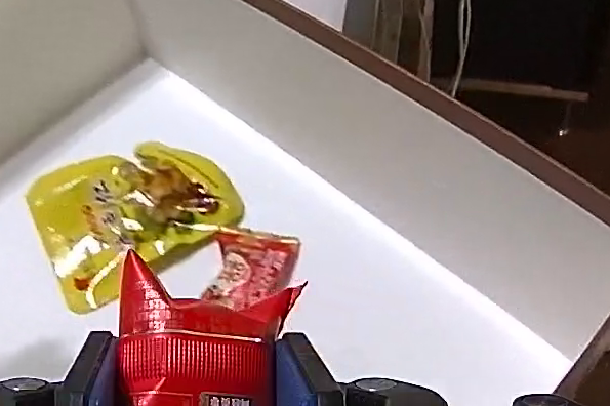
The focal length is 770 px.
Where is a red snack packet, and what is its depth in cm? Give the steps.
Position in the image: (260, 261)
Opposite edges: (222, 262), (289, 279)
Size in pixels = sqrt((289 - 222)^2 + (279 - 262)^2) = 69 px
Physical size ≈ 3.4 cm
Depth = focal length * physical size / size in pixels = 770 * 3.4 / 69 = 37.9 cm
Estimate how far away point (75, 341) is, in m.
0.383
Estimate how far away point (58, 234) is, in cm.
41.3
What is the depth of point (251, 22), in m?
0.367
